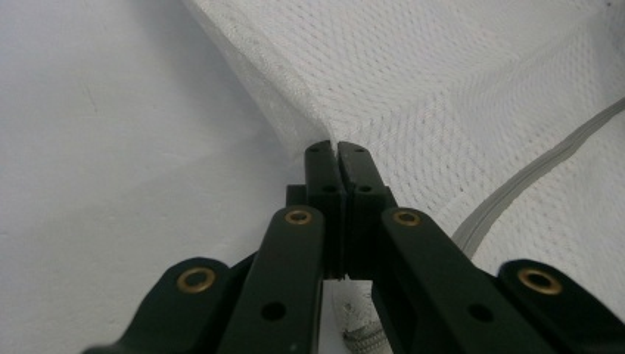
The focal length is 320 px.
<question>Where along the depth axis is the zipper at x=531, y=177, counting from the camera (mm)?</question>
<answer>roughly 209 mm</answer>
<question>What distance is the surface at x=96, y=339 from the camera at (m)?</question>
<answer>roughly 0.099 m</answer>
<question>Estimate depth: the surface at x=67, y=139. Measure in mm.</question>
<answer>roughly 113 mm</answer>
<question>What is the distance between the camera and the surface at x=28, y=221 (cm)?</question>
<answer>roughly 10.1 cm</answer>
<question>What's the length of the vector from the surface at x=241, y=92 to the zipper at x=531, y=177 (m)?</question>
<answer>roughly 0.193 m</answer>
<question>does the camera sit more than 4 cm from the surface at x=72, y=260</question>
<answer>yes</answer>
